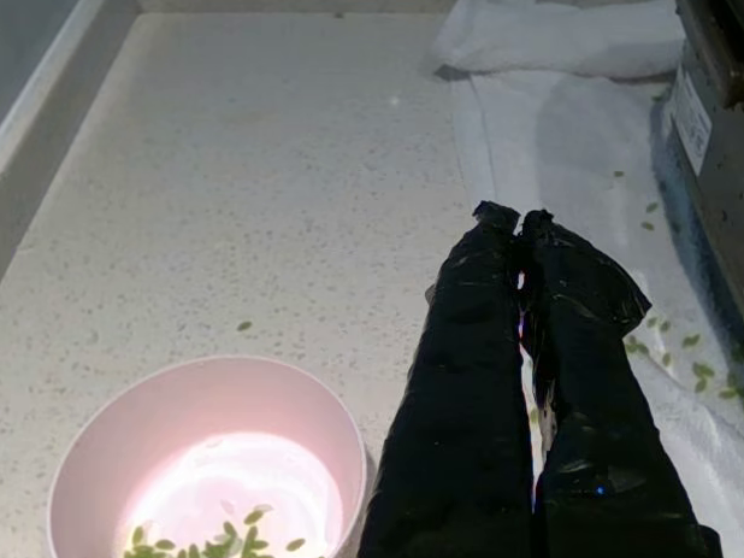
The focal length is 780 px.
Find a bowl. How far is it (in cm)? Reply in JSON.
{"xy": [223, 442], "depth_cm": 35.0}
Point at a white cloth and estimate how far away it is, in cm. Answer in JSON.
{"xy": [560, 129], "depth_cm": 51.6}
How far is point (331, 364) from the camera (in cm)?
39.0
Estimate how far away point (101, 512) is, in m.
0.315
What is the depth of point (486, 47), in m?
0.562
